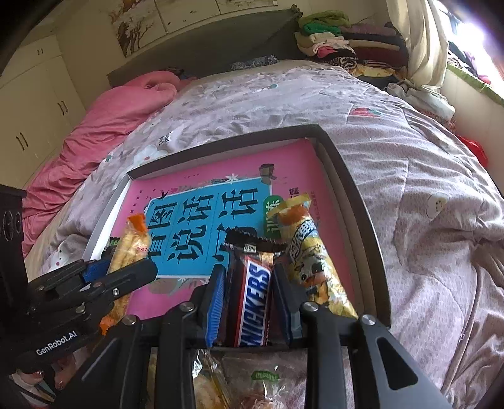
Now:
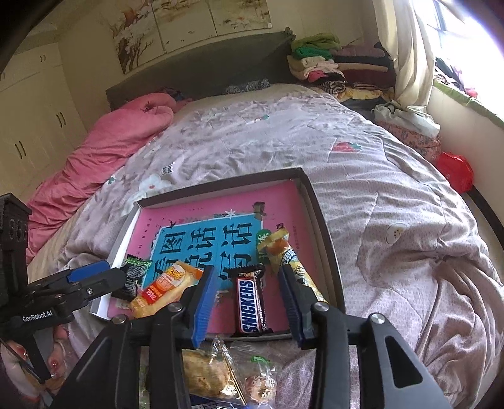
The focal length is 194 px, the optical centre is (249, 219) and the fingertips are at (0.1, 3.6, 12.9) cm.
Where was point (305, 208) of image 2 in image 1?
[324, 171]
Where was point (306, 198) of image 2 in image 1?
[325, 160]
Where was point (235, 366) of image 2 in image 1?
[228, 385]
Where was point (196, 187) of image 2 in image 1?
[191, 150]
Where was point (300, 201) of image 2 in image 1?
[317, 162]
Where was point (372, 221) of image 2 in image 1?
[409, 188]
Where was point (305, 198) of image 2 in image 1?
[323, 160]
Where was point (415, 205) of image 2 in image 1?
[451, 175]
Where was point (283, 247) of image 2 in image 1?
[301, 216]
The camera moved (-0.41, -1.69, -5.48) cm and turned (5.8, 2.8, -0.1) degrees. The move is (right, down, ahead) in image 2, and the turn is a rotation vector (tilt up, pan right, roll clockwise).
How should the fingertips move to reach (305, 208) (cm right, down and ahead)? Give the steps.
Same point in image 1: (324, 171)
Lens distortion: too large to triangulate
Estimated depth ≈ 24.8 cm
Right of the camera ≈ 7.3 cm
Down from the camera ≈ -1.6 cm
Offset = (right, down, depth) − fingertips = (7.3, -1.6, 24.8) − (0.1, 3.6, 12.9) = (7.2, -5.2, 11.9) cm
Is that point where the fingertips would close? no
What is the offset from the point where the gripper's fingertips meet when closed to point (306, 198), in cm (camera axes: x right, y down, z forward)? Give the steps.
Same point in image 1: (325, 160)
Lens distortion: too large to triangulate
Estimated depth ≈ 25.4 cm
Right of the camera ≈ 7.7 cm
Down from the camera ≈ -2.8 cm
Offset = (right, down, depth) − fingertips = (7.7, -2.8, 25.4) − (0.1, 3.6, 12.9) = (7.6, -6.4, 12.5) cm
Is that point where the fingertips would close? no
